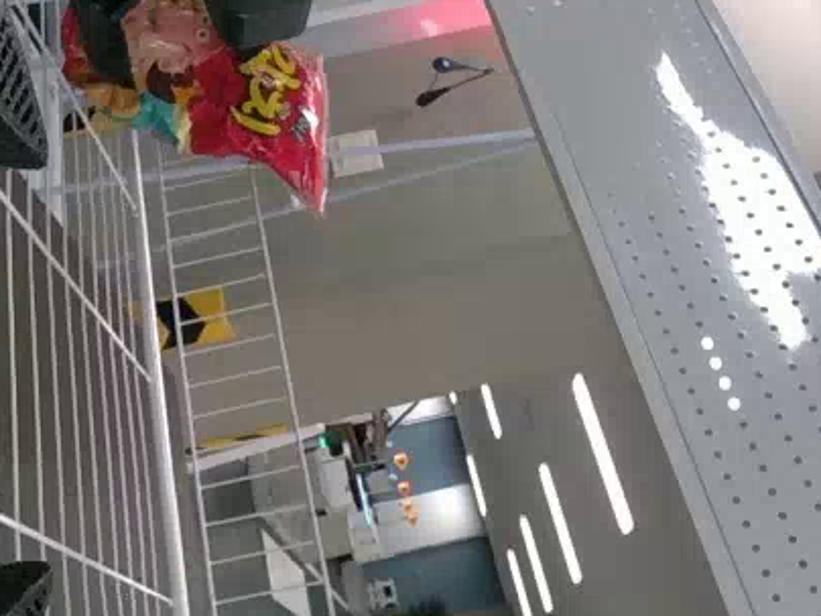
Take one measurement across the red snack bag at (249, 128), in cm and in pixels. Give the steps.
Physical size ≈ 10.9 cm
Edges: (190, 128), (326, 128)
Size in pixels = 326 − 190 = 136 px
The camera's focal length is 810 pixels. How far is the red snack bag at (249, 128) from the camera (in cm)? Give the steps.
Depth = focal length × physical size ÷ size in pixels = 810 × 10.9 ÷ 136 = 64.9 cm
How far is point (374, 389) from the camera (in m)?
2.327
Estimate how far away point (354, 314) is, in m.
1.906
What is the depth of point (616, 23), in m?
0.709
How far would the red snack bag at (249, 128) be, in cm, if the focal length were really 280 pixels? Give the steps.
Depth = focal length × physical size ÷ size in pixels = 280 × 10.9 ÷ 136 = 22.4 cm
